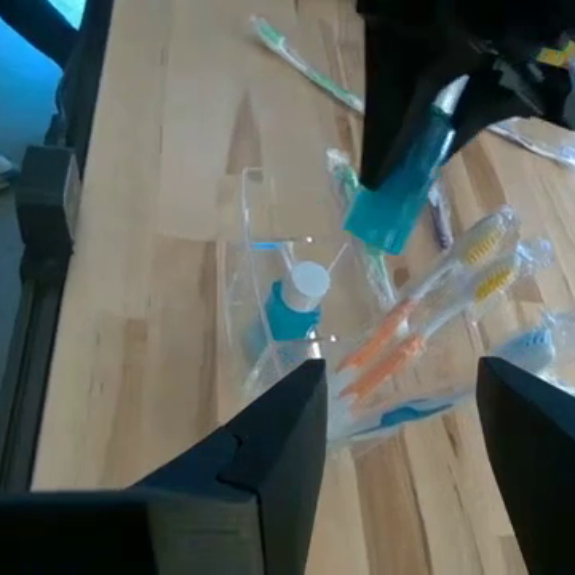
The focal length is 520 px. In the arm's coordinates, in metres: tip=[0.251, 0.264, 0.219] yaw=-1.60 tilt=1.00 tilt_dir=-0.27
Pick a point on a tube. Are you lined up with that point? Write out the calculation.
Tube: pixel (384, 210)
Going straight down, the gripper lands at: (235, 534)
Error right in the image ≈ 0.029 m
Error up in the image ≈ 0.121 m
Image right, in the arm's axes = (cos(yaw), sin(yaw)) = (cos(-1.60), sin(-1.60)) = (-0.029, -1.000)
Image up, in the arm's axes = (-sin(yaw), cos(yaw)) = (1.000, -0.029)
Move = error right × image right + error up × image up = 0.029 × (-0.029, -1.000) + 0.121 × (1.000, -0.029) = (0.120, -0.033) m
Target = tip + move = (0.251, 0.264) + (0.120, -0.033) = (0.371, 0.231) m
Length of the move = √(0.120² + (-0.033)²) = 0.124 m
Lined up (within 0.02 m)? 0.124 ≥ 0.02, so no
